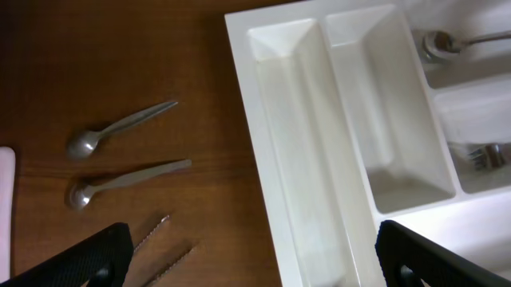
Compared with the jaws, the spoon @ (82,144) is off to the left.
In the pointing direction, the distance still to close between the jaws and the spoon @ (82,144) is 0.17 metres.
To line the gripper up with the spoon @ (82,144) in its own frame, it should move 0.18 metres left and 0.05 metres down.
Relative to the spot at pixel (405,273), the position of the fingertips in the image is higher.
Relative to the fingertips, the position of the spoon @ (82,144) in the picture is higher.
